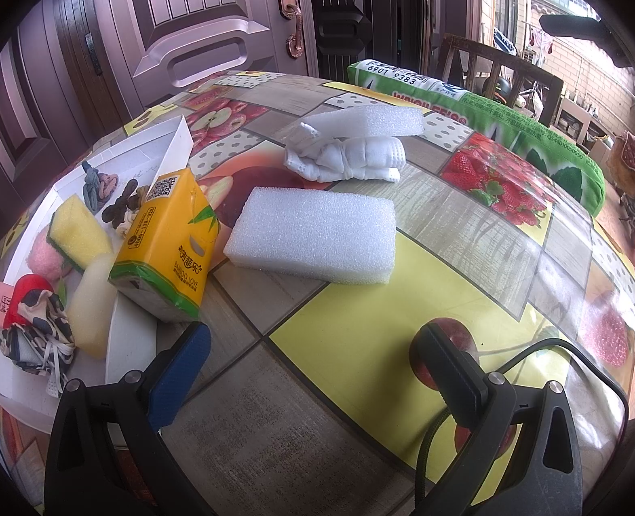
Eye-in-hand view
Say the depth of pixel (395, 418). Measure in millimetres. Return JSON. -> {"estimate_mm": 88}
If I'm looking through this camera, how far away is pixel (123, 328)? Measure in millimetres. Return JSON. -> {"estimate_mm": 84}
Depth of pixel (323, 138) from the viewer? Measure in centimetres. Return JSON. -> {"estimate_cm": 14.7}
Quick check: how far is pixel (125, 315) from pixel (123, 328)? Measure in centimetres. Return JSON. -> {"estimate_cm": 0.7}
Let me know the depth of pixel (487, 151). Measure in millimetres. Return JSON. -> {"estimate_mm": 183}
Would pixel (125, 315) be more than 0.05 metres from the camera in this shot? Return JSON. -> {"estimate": true}
